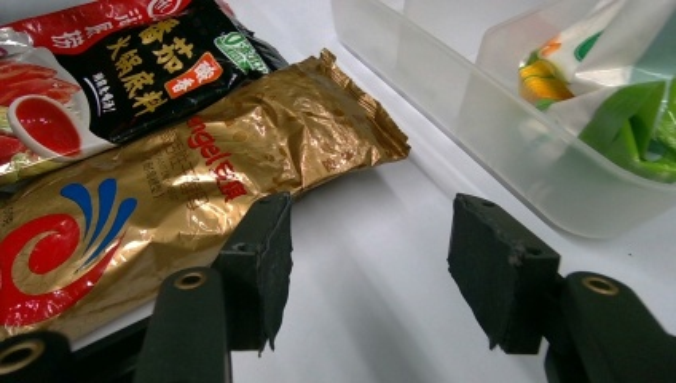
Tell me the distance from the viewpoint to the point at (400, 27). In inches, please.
6.9

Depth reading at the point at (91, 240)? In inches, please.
5.2

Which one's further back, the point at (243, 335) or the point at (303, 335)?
point at (303, 335)

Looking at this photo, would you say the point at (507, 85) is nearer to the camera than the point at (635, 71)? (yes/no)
no

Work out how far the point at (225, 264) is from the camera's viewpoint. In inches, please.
2.7

